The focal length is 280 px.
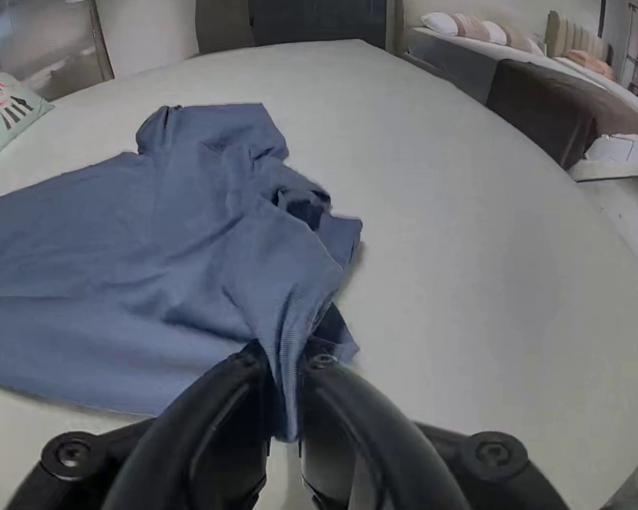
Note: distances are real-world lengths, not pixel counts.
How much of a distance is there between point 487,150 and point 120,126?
673 mm

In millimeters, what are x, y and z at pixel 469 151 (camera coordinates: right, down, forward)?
(214, -137, 342)

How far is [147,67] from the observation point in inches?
74.65

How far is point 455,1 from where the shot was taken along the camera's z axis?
1781mm

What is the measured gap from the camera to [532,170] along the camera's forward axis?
0.319m

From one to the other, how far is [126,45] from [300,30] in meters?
1.687

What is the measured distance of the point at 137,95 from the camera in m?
0.598

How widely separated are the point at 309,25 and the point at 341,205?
275.2 cm

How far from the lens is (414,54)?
6.677 feet

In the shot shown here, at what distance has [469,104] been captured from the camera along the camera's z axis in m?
0.471

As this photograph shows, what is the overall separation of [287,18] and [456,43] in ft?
5.047

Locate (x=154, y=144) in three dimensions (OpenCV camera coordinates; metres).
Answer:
(-0.206, -0.135, 0.294)

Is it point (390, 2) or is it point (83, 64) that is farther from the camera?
point (390, 2)

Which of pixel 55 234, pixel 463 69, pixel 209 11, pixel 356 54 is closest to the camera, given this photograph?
pixel 55 234

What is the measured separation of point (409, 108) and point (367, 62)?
40.6 cm

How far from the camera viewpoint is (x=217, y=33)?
1337 mm

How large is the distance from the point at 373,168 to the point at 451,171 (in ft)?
0.321

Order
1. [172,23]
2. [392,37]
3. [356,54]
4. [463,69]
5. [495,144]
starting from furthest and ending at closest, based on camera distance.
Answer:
[392,37] → [172,23] → [463,69] → [356,54] → [495,144]

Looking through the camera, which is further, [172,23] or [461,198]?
[172,23]

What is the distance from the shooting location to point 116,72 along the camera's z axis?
181.4 cm

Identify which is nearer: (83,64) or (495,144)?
(495,144)

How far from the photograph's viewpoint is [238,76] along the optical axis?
0.614 metres

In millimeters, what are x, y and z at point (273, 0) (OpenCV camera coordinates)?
(-349, -2263, 1797)
